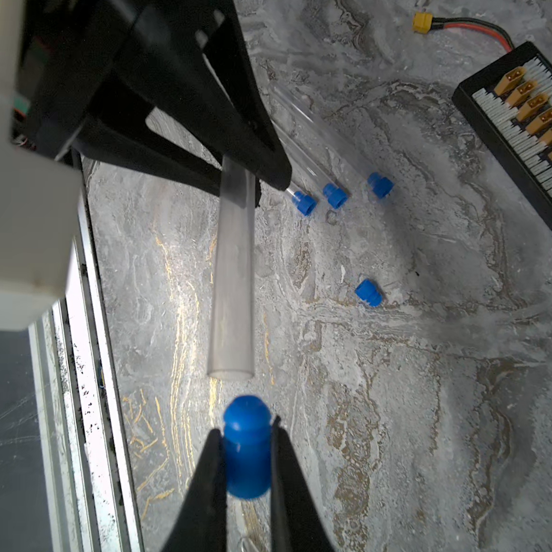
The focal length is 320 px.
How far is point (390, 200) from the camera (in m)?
0.295
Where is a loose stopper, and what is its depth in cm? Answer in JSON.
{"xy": [369, 292], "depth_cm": 27.2}
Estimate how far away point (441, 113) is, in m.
0.300
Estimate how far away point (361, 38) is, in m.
0.328
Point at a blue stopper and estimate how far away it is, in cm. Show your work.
Pixel: (248, 458)
Edges: (224, 448), (271, 447)
Span in pixels = √((271 - 224)² + (448 - 447)²) = 47 px
Actual span ≈ 1.2 cm
Distance from the camera = focal length · actual span / span in pixels = 320 · 1.2 / 47 = 8.2 cm
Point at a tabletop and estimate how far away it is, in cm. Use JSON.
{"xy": [455, 383], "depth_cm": 26.0}
